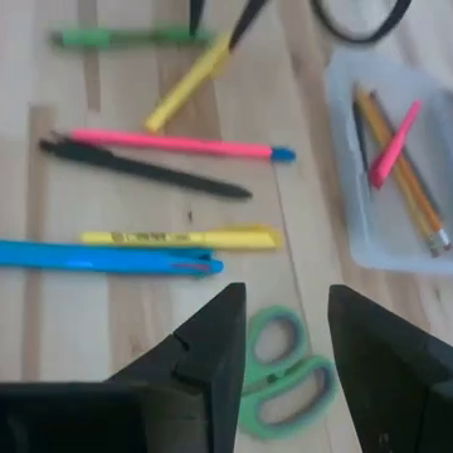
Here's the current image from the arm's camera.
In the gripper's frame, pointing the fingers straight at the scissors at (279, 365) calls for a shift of 0.8 cm to the right and 11.6 cm down.
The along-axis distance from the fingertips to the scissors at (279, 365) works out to 11.7 cm.
